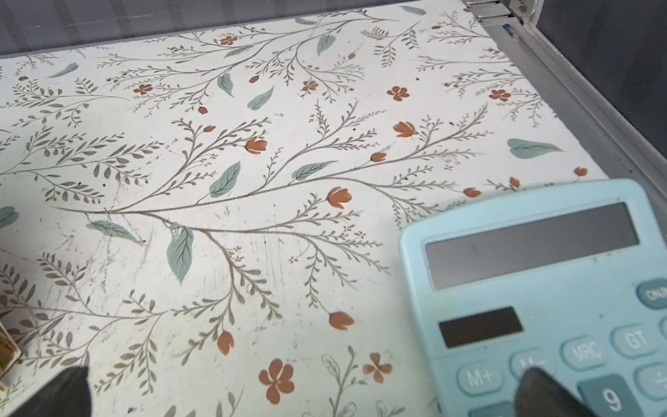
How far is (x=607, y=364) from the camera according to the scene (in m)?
0.183

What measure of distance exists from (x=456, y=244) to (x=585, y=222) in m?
0.060

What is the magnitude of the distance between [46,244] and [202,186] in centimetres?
9.7

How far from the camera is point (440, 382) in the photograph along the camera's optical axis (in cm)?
18.4

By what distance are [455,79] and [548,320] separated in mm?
201

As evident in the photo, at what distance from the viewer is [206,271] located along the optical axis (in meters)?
0.239

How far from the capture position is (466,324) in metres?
0.193

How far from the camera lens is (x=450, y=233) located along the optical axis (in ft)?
0.660

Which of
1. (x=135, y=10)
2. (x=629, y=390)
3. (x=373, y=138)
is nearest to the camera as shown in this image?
(x=629, y=390)

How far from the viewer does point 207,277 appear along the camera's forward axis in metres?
0.237

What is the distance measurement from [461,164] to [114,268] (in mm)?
219

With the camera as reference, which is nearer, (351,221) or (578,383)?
(578,383)

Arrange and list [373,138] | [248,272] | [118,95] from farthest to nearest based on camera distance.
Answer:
[118,95]
[373,138]
[248,272]

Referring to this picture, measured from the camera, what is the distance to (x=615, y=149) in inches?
13.12

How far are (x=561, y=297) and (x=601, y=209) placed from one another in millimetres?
45

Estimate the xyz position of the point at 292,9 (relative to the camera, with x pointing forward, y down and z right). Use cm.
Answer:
(44.6, -20.6, -4.6)

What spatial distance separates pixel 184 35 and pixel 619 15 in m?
0.384

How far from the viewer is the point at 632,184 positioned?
0.208m

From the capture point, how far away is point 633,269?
0.200 metres

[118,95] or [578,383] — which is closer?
[578,383]

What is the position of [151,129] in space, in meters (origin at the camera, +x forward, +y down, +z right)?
(0.314, -0.057, -0.140)

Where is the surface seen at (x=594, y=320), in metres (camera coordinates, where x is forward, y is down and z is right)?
(0.191, 0.041, 0.106)

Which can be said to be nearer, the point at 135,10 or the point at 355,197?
the point at 355,197
